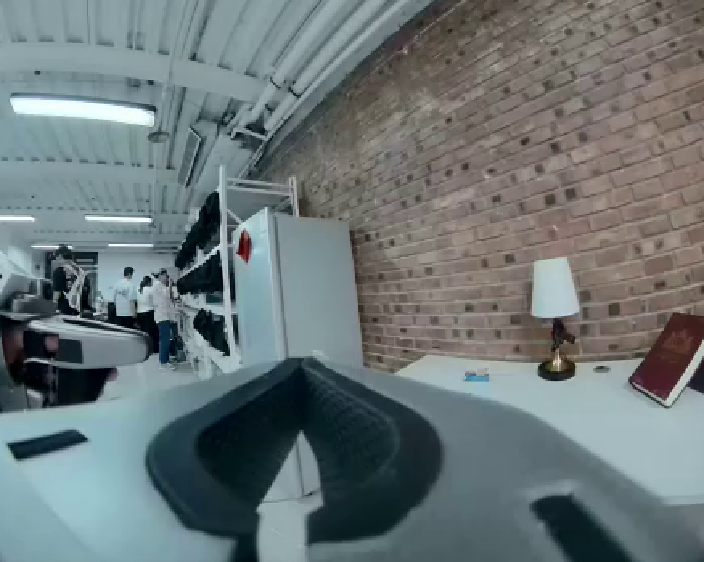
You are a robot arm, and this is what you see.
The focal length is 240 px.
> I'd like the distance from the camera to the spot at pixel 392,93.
approx. 114.7 cm
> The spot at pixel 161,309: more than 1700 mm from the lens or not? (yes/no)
yes
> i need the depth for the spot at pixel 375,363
approx. 146.8 cm
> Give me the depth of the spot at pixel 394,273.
approx. 132.2 cm
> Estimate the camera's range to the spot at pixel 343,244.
approx. 138.8 cm
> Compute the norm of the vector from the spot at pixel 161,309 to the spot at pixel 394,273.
approx. 380.2 cm
